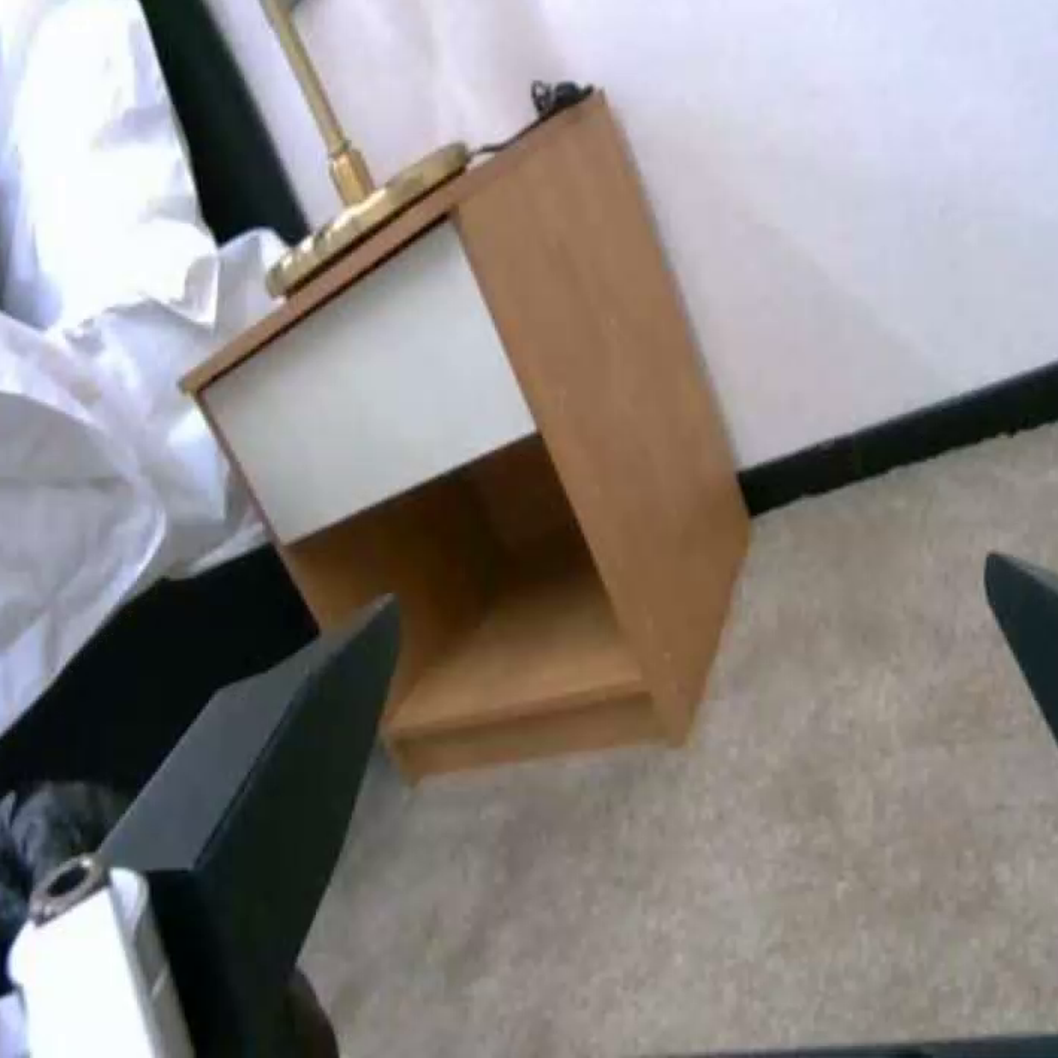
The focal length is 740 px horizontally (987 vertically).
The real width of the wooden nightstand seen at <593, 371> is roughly 50.3 cm.
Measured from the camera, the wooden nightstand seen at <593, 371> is 68.2 cm away.
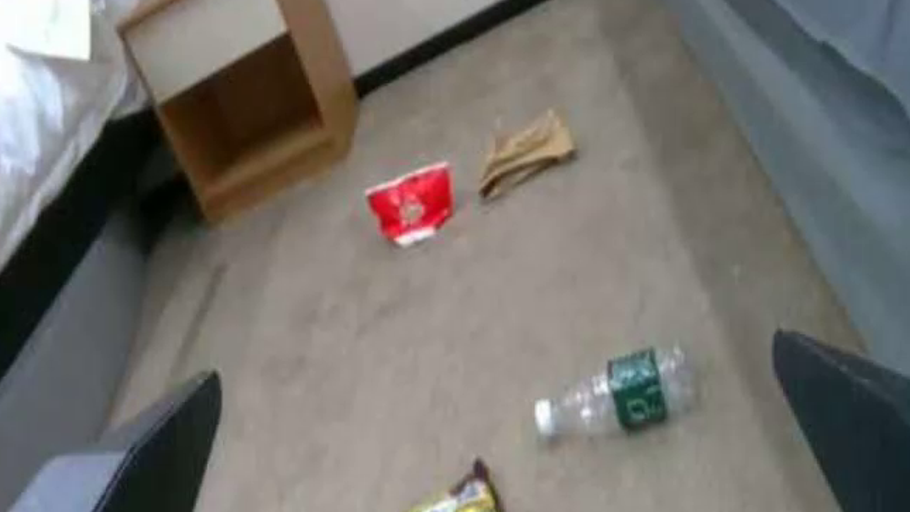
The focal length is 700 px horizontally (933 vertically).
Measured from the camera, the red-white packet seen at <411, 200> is 130.5 cm away.
